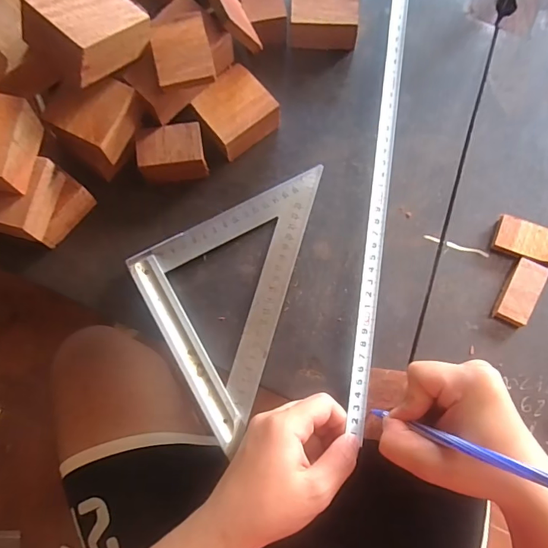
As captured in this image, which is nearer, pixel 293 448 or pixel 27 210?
pixel 293 448

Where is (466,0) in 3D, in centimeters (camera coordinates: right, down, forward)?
(18.6, -25.4, 46.8)

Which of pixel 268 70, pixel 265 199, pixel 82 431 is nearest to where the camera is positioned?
pixel 265 199

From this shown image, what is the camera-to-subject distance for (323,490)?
0.268 meters

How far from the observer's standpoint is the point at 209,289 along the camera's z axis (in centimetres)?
38.5

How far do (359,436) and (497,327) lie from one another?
157 mm

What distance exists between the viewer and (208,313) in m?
0.378

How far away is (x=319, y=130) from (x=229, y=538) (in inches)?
13.74

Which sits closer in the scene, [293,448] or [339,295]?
[293,448]

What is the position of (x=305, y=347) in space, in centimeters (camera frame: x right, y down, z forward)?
(2.7, 6.6, 36.7)

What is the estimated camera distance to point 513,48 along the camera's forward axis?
45.1 centimetres

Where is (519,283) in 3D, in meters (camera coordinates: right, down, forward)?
(0.210, 0.012, 0.371)

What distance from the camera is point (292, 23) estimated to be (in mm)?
433

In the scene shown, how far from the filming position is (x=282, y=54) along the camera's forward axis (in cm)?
45.5

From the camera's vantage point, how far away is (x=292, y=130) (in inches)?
16.74

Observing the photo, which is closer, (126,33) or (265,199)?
(126,33)

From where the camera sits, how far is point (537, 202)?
15.89 inches

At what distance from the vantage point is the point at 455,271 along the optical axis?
0.384 meters

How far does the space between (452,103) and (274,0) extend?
0.184 m

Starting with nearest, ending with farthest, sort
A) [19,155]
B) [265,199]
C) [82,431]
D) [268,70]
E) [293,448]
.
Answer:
[293,448] → [19,155] → [265,199] → [268,70] → [82,431]

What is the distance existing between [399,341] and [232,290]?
0.151 metres

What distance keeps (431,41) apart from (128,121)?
29.3 cm

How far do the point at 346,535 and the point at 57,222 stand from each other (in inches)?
16.06
